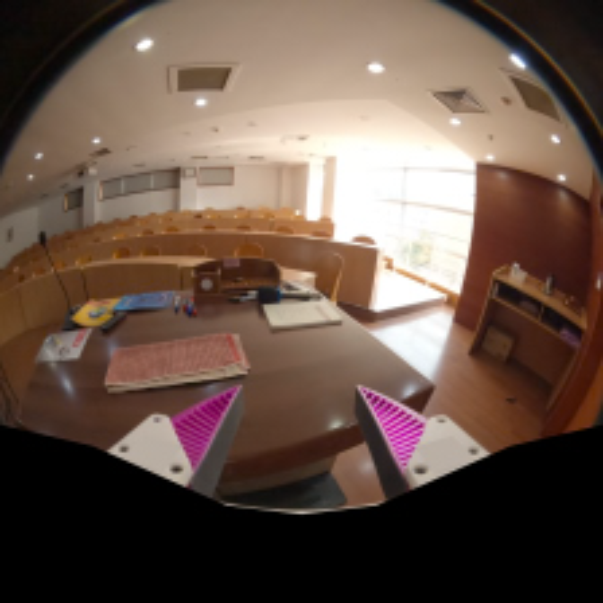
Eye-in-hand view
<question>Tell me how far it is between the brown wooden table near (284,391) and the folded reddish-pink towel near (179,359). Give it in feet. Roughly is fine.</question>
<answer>1</answer>
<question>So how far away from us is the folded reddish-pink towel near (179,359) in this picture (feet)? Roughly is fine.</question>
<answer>2</answer>
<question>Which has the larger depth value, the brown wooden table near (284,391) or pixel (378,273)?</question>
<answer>pixel (378,273)</answer>
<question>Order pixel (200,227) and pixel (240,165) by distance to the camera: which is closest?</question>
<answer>pixel (200,227)</answer>
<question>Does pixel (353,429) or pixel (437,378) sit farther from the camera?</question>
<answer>pixel (437,378)</answer>
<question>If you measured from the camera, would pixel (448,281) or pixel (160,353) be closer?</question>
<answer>pixel (160,353)</answer>
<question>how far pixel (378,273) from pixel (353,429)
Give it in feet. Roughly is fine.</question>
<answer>9</answer>
